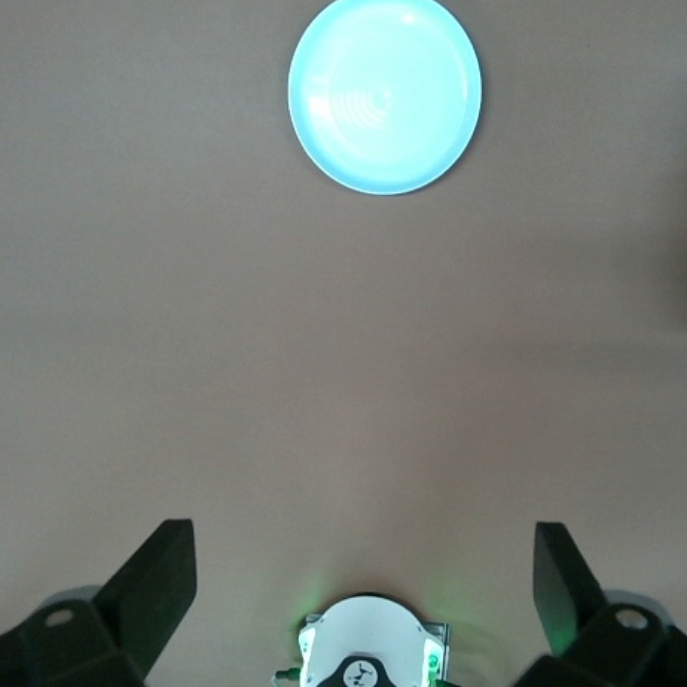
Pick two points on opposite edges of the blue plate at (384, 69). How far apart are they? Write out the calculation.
Physical size ≈ 18.4 cm
Edge pixels: (289, 90), (481, 90)
Size in pixels = 481 − 289 = 192 px
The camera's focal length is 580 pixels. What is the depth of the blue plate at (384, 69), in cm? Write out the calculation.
Depth = focal length × physical size / size in pixels = 580 × 18.4 / 192 = 55.6 cm
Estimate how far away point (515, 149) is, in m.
0.569
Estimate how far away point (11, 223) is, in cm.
62.7
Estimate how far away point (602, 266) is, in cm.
59.6
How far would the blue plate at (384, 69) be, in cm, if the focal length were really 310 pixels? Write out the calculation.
Depth = focal length × physical size / size in pixels = 310 × 18.4 / 192 = 29.7 cm
